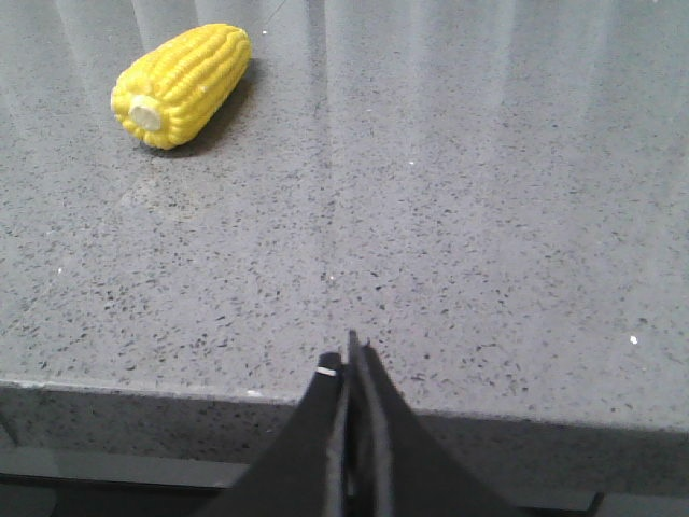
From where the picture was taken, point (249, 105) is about 373 mm away.
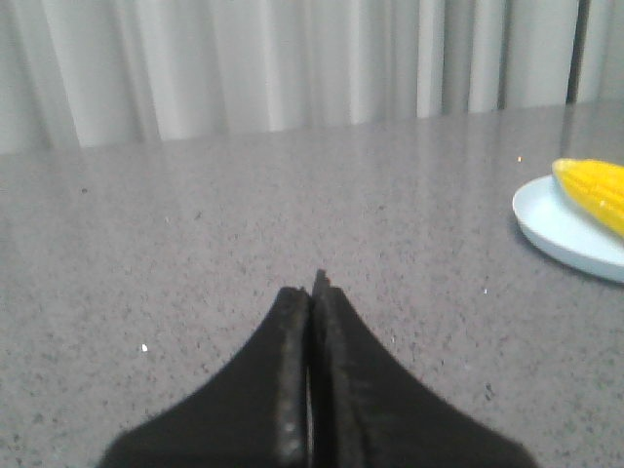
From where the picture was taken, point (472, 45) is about 753 mm away.
